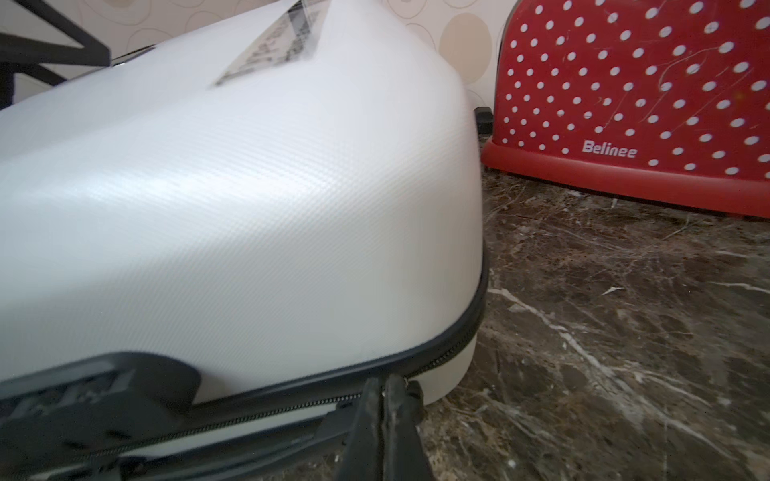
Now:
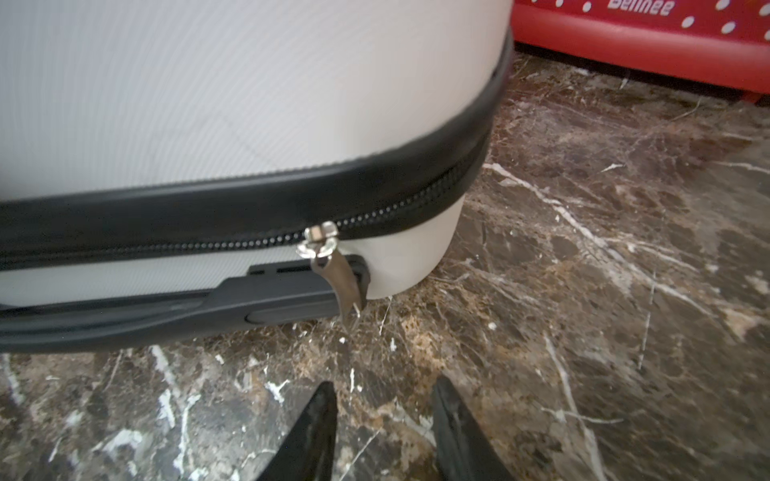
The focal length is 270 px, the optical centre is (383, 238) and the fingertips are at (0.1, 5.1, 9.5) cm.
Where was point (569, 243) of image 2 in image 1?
[578, 372]
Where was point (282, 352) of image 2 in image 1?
out of view
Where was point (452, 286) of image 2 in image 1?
[473, 418]
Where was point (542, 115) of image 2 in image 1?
[542, 238]
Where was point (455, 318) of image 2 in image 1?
[477, 454]
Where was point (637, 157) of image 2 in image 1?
[634, 279]
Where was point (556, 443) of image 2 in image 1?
out of view
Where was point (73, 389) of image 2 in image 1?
out of view
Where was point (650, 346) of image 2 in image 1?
out of view
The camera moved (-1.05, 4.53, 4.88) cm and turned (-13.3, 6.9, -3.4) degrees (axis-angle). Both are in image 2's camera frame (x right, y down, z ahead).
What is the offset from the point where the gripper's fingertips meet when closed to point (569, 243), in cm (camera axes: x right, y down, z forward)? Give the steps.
Same point in image 1: (578, 372)
Lens distortion: small, but non-square pixels can throw off triangulation
Depth ≈ 17.4 cm
Right of the camera = (x - centre x) * depth / focal length = (569 - 383) * 17.4 / 270 = 12.0 cm
Down from the camera = (y - centre y) * depth / focal length = (243 - 238) * 17.4 / 270 = 0.3 cm
From the fingertips = (right, down, depth) - fingertips = (12.0, 0.3, 17.4) - (0.1, 5.1, 9.5) = (11.9, -4.8, 7.9) cm
If I closed now, would that point be between the fingertips? no
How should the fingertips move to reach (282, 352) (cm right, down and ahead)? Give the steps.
Same point in image 1: out of view, so can't triangulate
Depth ≈ 15.7 cm
Right of the camera ≈ -5.9 cm
Down from the camera ≈ 6.2 cm
From the fingertips = (right, down, depth) - fingertips = (-5.9, 6.2, 15.7) - (0.1, 5.1, 9.5) = (-6.0, 1.1, 6.2) cm
If I closed now, would that point be between the fingertips? no
